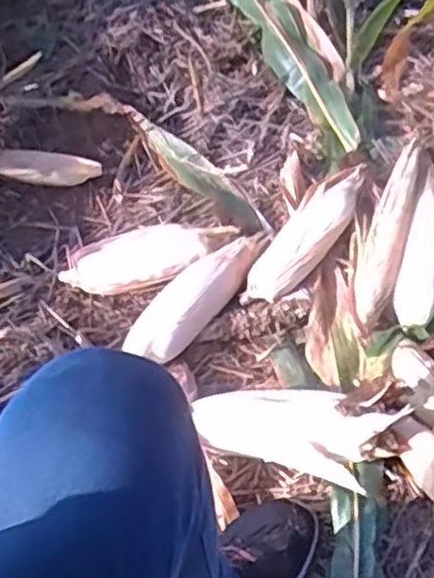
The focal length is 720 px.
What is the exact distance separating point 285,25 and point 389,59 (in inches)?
7.50

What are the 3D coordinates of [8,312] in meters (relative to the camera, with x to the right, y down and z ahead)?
(-0.312, 0.036, 1.075)

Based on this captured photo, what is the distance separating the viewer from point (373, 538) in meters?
0.781

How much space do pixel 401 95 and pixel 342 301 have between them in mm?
424

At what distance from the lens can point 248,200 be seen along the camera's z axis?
111.9 cm

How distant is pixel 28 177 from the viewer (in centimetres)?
116.5

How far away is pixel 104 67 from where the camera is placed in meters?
1.383

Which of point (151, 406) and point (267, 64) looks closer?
point (151, 406)

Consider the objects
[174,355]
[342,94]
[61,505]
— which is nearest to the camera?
[61,505]

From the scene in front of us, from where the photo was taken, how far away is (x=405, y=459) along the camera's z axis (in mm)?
833

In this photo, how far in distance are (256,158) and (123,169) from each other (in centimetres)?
23.1

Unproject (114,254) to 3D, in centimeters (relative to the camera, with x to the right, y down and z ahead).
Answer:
(-15.1, -5.1, 106.8)

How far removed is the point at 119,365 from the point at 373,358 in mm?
555

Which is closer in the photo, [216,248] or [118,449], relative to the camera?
[118,449]

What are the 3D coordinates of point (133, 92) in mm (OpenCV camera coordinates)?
(-150, -351, 1319)

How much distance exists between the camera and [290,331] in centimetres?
99.8

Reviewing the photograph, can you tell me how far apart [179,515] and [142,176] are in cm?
88.1

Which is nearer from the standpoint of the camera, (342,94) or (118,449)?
(118,449)

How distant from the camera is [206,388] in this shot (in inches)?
38.25

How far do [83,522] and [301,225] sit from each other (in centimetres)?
69.6

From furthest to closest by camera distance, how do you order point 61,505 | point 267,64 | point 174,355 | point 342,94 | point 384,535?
1. point 267,64
2. point 342,94
3. point 174,355
4. point 384,535
5. point 61,505

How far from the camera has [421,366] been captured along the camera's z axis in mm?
883

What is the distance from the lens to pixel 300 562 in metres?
0.774
